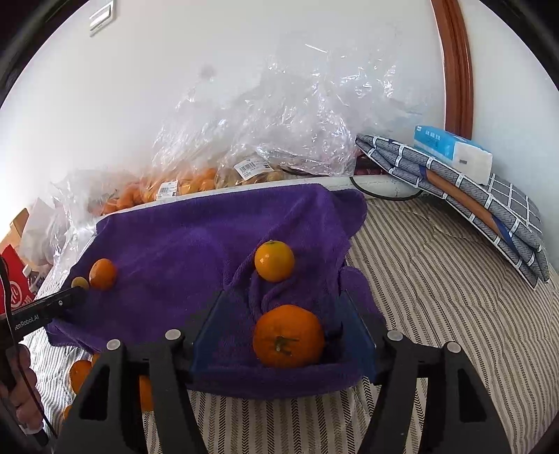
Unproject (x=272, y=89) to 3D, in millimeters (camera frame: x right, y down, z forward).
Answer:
(-19, -246, 296)

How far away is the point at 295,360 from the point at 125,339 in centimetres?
15.8

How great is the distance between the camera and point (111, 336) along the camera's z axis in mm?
140

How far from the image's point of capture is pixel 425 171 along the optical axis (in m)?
0.209

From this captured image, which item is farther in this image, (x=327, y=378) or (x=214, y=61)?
(x=214, y=61)

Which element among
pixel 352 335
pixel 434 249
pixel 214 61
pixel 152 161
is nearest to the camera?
pixel 352 335

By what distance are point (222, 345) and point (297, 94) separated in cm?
32.5

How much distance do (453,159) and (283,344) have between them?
1.020 feet

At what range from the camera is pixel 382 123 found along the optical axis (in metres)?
0.211

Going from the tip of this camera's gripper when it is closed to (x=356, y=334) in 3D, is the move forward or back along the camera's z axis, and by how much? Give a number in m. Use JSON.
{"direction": "back", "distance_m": 0.045}

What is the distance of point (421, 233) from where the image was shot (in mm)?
211

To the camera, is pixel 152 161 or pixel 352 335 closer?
pixel 352 335

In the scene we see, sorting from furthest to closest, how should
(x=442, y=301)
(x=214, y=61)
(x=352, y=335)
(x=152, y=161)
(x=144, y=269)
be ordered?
(x=152, y=161) > (x=214, y=61) > (x=144, y=269) > (x=442, y=301) > (x=352, y=335)

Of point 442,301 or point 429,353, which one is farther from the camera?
point 442,301

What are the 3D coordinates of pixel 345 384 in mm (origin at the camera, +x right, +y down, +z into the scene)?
(35, 84, 98)

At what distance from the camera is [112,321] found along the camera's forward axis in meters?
0.155

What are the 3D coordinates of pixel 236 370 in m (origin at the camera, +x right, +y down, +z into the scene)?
(-0.025, 0.069, 0.095)

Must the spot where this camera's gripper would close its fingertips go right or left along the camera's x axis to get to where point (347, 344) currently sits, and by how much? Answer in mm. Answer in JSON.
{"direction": "right", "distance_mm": 31}

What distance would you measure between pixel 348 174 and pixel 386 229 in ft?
0.262

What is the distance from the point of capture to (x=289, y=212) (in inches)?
9.29

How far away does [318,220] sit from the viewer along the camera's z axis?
209 mm

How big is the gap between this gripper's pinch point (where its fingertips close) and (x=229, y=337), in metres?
0.057

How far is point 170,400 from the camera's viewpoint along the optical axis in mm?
43

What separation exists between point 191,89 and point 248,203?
282 mm

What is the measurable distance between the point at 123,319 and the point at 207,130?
0.332 meters

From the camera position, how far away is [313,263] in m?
0.183

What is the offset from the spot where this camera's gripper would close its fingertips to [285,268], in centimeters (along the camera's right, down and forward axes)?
(0.0, -1.2, 3.9)
